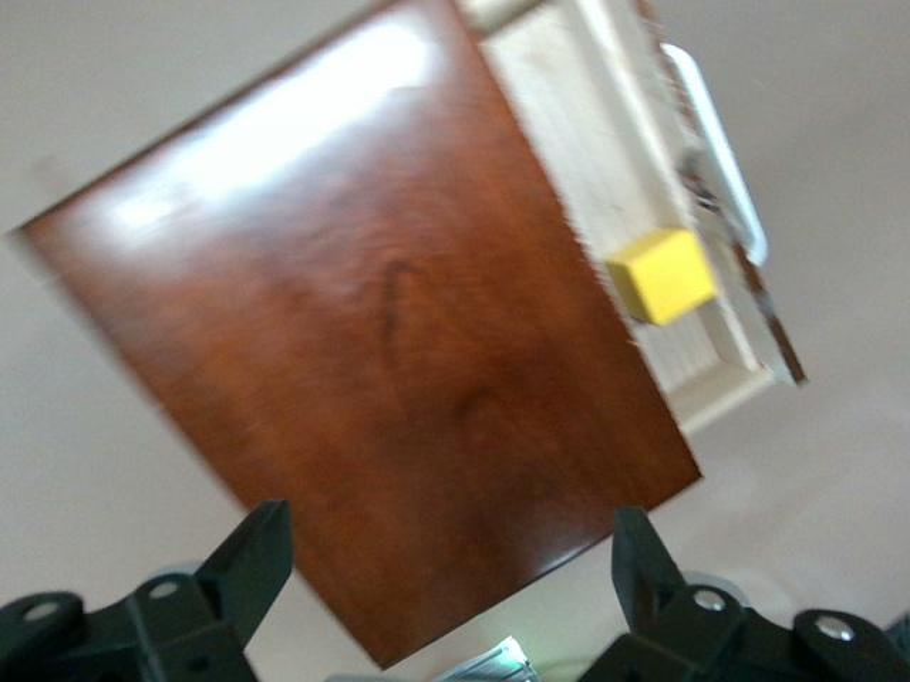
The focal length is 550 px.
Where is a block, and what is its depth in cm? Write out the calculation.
Position in the image: (661, 276)
Opposite edges: (642, 238), (683, 313)
Apparent size = sqrt((683 - 642)^2 + (313 - 238)^2) = 85 px
Actual size ≈ 5.9 cm
Distance from the camera = focal length * actual size / apparent size = 550 * 5.9 / 85 = 38.2 cm
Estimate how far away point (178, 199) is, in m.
0.282
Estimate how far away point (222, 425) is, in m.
0.314
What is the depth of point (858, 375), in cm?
60.3
